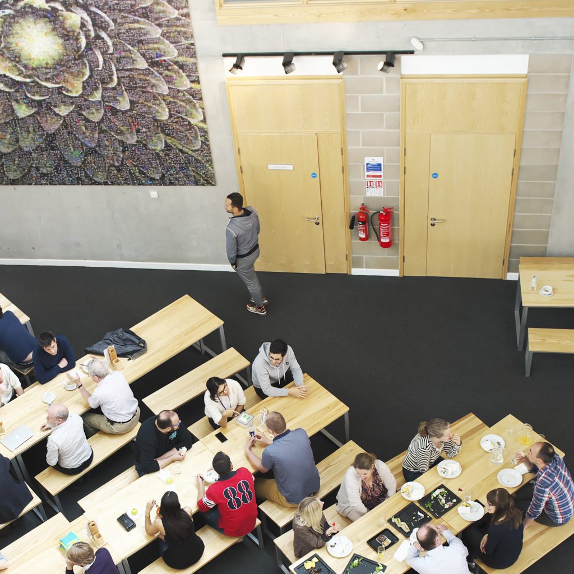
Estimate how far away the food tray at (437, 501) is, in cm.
695.3
